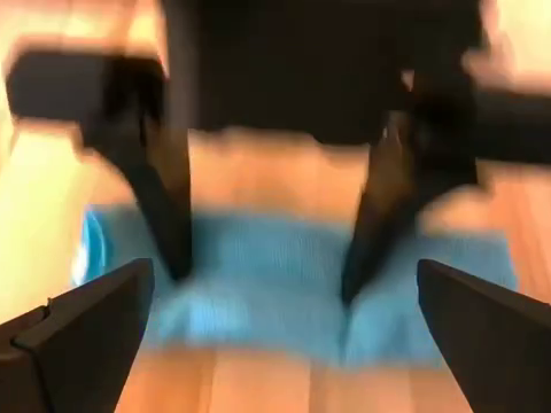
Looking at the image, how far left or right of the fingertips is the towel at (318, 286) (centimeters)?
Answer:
2.2 cm to the right
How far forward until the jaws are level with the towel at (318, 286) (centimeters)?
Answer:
6.2 cm
